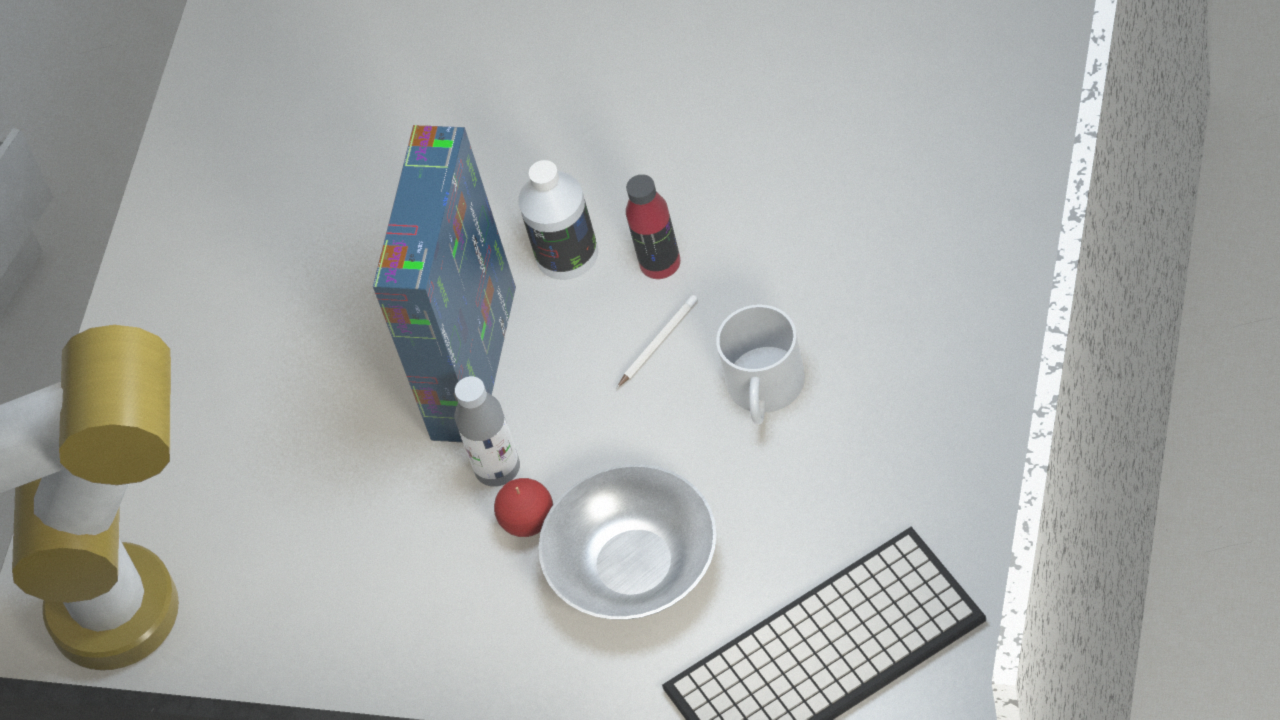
1. From the camera, how far is the box at (443, 275)? Tell me briefly.
Its depth is about 3.52 metres.
2. From the camera, how far is the pencil at (658, 339)? Tell me briefly.
Its depth is about 3.73 metres.
3. From the camera, how far is the mug at (760, 359)? Tell me briefly.
Its depth is about 3.70 metres.
4. From the camera, how far is the point at (653, 481)? Tell me briefly.
Its depth is about 3.60 metres.
